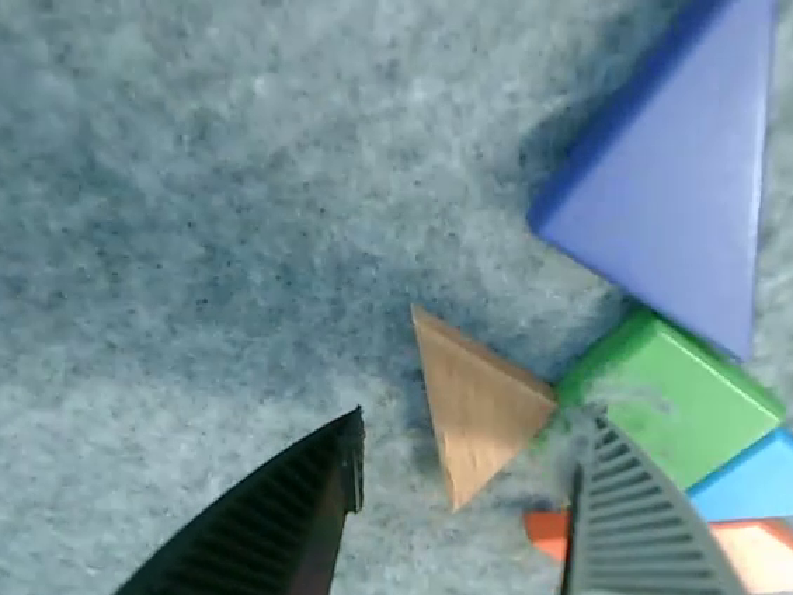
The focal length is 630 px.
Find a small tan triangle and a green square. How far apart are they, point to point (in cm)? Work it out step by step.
Small tan triangle: at (480, 407), depth ≈ 11.8 cm
Green square: at (670, 400), depth ≈ 11.7 cm
Offset in the image plane ≈ 3.4 cm
Depth offset = 11.8 - 11.7 = 0.1 cm
Distance = sqrt(offset in the image plane^2 + depth offset^2) = sqrt(3.4^2 + 0.1^2) = 3.4 cm
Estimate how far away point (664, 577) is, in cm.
8.1
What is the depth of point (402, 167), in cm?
10.3
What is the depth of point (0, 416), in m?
0.132
